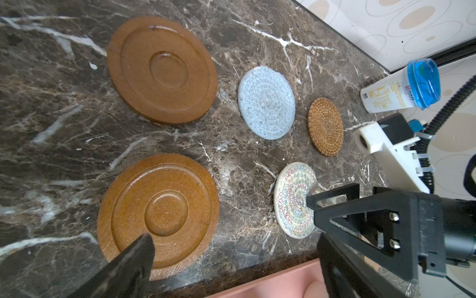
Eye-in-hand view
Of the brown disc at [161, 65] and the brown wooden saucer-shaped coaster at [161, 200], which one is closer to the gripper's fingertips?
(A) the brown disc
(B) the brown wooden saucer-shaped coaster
(B) the brown wooden saucer-shaped coaster
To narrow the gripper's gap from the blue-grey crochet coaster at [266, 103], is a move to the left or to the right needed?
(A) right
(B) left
(A) right
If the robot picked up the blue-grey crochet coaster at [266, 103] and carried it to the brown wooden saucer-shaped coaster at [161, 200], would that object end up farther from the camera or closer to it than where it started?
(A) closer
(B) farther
(A) closer
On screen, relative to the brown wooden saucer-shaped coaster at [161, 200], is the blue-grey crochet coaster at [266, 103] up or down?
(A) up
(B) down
(A) up
